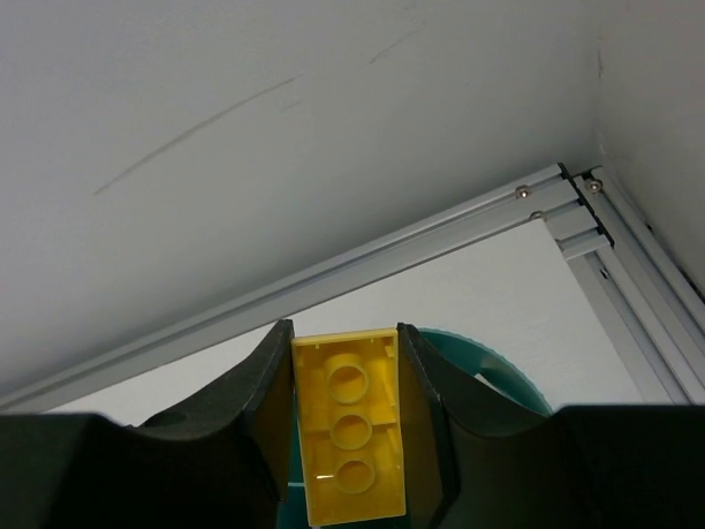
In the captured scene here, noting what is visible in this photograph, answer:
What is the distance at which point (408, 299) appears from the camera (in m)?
0.349

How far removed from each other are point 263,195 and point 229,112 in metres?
0.077

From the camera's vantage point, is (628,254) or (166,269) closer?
(628,254)

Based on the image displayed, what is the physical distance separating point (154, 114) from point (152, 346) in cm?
25.0

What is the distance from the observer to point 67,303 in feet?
1.381

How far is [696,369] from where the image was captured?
273mm

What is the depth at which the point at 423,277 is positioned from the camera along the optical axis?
35.4 centimetres

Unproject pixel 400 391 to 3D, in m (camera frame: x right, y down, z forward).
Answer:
(0.014, 0.038, 0.136)

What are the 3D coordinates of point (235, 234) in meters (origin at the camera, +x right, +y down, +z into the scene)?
(-0.101, -0.026, 0.392)

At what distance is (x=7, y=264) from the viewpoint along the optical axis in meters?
0.370

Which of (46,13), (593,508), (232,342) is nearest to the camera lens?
(593,508)

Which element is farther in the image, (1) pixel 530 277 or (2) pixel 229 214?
(2) pixel 229 214

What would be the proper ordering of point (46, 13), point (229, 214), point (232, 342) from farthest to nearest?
point (232, 342) > point (229, 214) > point (46, 13)

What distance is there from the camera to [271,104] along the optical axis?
30.5cm

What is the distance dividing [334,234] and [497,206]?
143mm

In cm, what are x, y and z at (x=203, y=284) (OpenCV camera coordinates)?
(-14.1, 1.9, 43.0)

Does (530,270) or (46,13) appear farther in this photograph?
(530,270)

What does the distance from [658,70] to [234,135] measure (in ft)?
0.866

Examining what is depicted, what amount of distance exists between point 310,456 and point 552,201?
30.6 cm

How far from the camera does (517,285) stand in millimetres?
320

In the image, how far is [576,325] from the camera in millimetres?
290

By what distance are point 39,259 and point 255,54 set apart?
25.3 centimetres

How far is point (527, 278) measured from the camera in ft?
1.048
